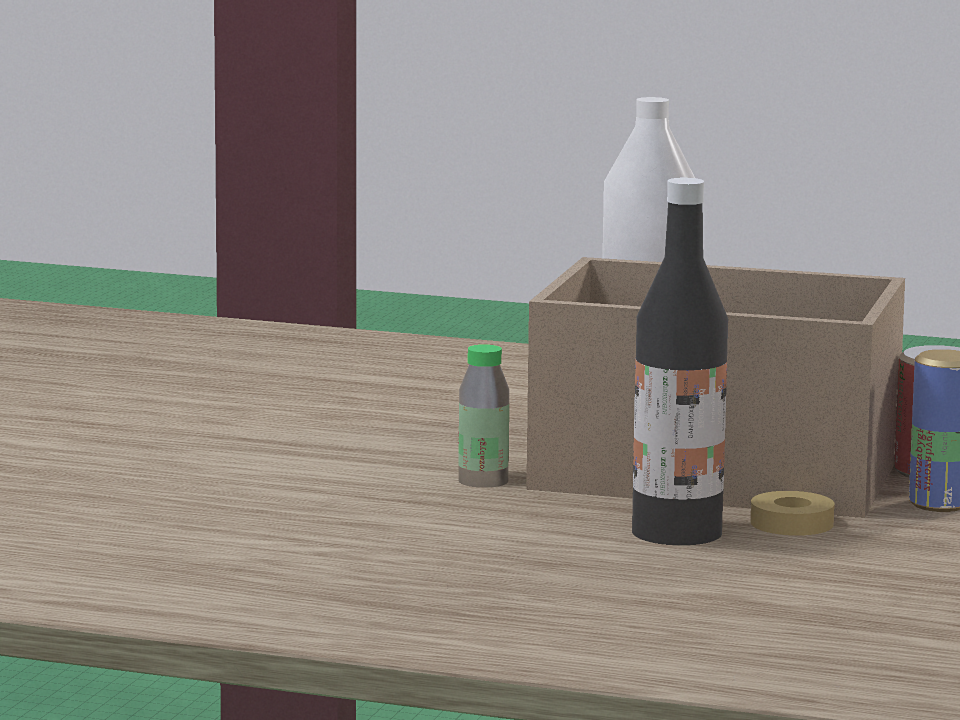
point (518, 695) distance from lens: 7.7 ft
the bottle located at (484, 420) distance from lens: 9.3 ft
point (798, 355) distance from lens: 9.0 ft
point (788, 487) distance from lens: 9.1 ft
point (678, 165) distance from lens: 9.8 ft
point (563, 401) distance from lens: 9.2 ft
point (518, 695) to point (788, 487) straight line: 1.7 ft
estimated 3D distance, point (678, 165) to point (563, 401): 1.0 ft
